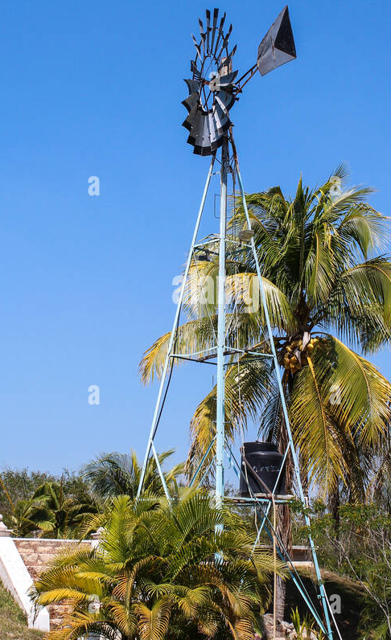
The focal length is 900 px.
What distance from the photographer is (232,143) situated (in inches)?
607

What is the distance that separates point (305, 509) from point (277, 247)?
6771 mm

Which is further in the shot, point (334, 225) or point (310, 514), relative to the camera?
point (334, 225)

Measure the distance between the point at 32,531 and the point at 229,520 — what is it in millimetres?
19660

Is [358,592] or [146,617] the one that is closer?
[146,617]

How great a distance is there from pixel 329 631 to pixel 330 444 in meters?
4.03

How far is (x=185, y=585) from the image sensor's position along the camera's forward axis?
36.6 ft

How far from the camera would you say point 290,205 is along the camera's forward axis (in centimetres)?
1895

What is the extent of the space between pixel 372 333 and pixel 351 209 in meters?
2.69

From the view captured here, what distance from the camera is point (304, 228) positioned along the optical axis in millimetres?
18769

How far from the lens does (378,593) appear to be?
1431cm

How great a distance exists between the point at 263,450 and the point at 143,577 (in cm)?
455

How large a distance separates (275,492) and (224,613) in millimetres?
5505

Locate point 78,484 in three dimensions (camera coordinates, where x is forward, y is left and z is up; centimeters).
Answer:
(4450, 580, -816)

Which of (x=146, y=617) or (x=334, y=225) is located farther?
(x=334, y=225)

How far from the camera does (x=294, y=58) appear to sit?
48.9 ft

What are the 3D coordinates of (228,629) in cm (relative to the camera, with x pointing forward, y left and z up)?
(1134, -43, -394)

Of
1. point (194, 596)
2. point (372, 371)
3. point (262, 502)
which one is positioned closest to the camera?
point (194, 596)

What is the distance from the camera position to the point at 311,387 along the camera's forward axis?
17175 mm

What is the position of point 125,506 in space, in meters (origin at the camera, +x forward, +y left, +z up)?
(11.61, 0.90, -2.41)

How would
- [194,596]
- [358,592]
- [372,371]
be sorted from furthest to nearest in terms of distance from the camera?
[358,592] → [372,371] → [194,596]

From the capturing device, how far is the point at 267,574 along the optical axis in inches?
472

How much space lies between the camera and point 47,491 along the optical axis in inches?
1250
